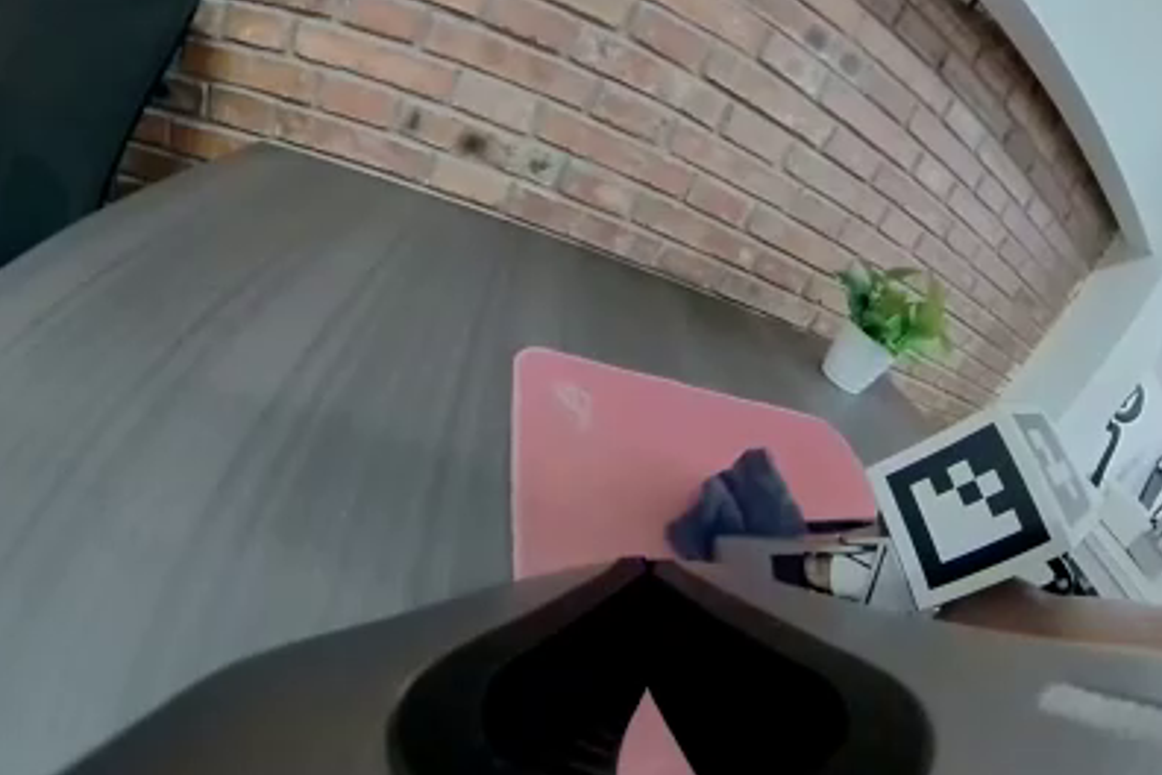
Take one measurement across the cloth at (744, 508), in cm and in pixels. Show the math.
Real size ≈ 8.6 cm
Edge pixels: (672, 549), (785, 486)
Apparent size = √((785 − 672)² + (549 − 486)²) = 129 px
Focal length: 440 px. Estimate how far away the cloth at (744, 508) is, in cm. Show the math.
Depth = focal length × real size ÷ apparent size = 440 × 8.6 ÷ 129 = 29.3 cm
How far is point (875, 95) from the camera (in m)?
0.621
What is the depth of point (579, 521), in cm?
25.9
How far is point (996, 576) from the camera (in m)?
0.130
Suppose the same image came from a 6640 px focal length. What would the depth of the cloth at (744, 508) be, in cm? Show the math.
Depth = focal length × real size ÷ apparent size = 6640 × 8.6 ÷ 129 = 442.7 cm
